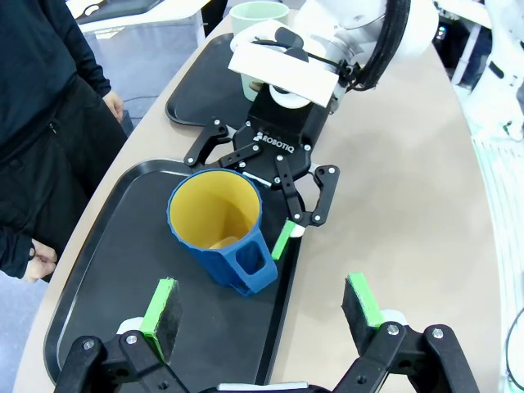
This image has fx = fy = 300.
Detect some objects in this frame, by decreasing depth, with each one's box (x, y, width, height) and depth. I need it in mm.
- black tray: [165, 34, 87, 95], 521 mm
- light green cup: [229, 1, 60, 101], 397 mm
- blue mug: [167, 169, 111, 127], 302 mm
- black tray: [44, 160, 256, 232], 289 mm

